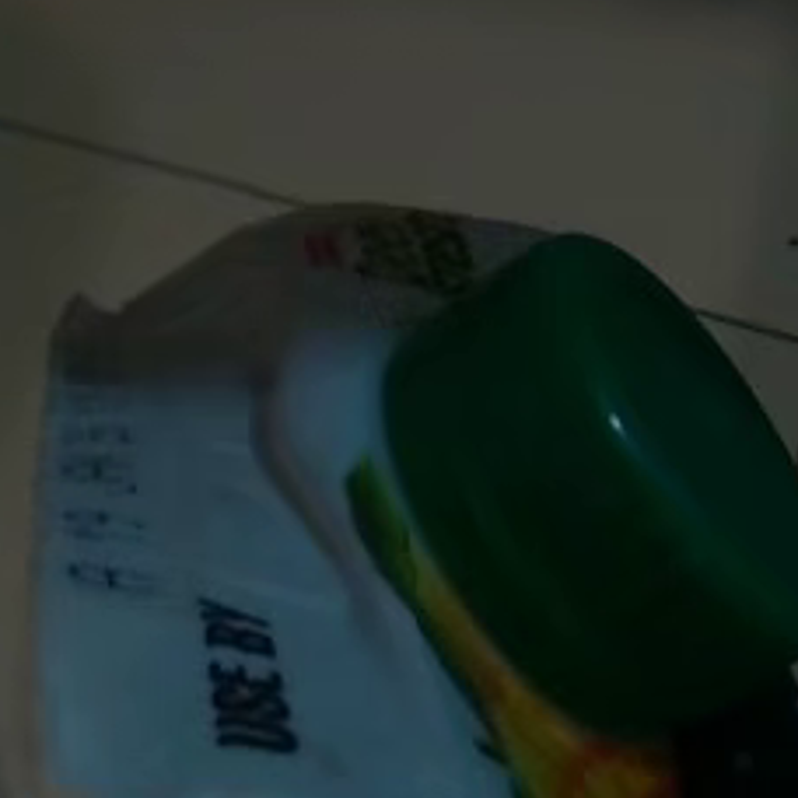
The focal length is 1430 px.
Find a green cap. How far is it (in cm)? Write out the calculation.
Pixel: (603, 481)
Edge pixels: (472, 288), (741, 702)
Size in the image = sqrt((741 - 472)**2 + (702 - 288)**2) = 494 px
Actual size ~ 2.5 cm
Distance = focal length * actual size / size in the image = 1430 * 2.5 / 494 = 7.2 cm
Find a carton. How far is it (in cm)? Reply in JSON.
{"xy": [407, 712], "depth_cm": 6.3}
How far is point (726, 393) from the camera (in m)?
0.078
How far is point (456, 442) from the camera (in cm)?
7.0
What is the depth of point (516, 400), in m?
0.069
